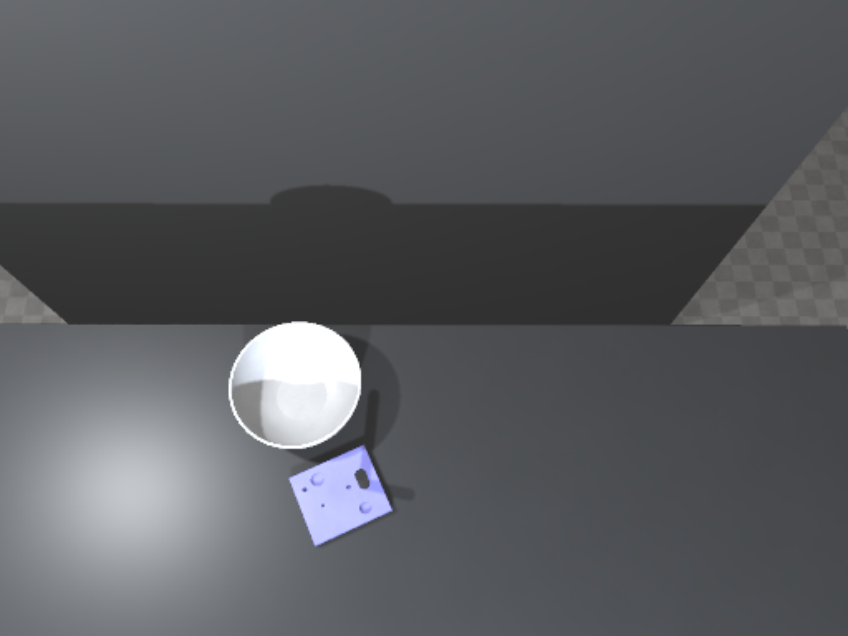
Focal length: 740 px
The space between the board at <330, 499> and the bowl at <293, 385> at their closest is 3 cm.
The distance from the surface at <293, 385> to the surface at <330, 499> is 16 cm.
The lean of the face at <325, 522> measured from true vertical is 90°.
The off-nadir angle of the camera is 23°.
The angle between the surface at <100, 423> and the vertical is 90°.
